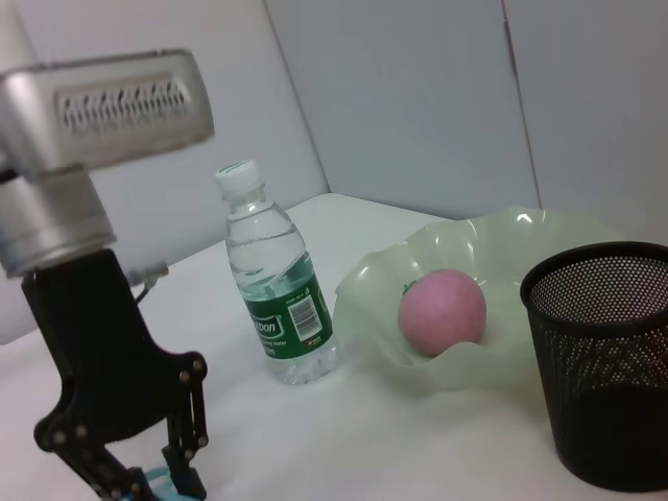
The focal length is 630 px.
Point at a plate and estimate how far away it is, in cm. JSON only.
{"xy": [495, 247], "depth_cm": 54.5}
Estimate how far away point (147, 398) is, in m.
0.32
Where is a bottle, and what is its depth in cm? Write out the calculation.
Pixel: (269, 260)
Edge pixels: (232, 164), (315, 379)
Apparent size = √((315 − 232)² + (379 − 164)²) = 230 px
True size ≈ 17.8 cm
Distance = focal length × true size ÷ apparent size = 630 × 17.8 ÷ 230 = 48.8 cm
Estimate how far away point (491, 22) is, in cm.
55.0
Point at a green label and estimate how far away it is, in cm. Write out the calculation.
Pixel: (293, 323)
Edge pixels: (258, 334), (325, 308)
Apparent size = √((325 − 258)² + (334 − 308)²) = 72 px
True size ≈ 5.5 cm
Distance = focal length × true size ÷ apparent size = 630 × 5.5 ÷ 72 = 48.1 cm
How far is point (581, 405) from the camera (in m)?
0.32
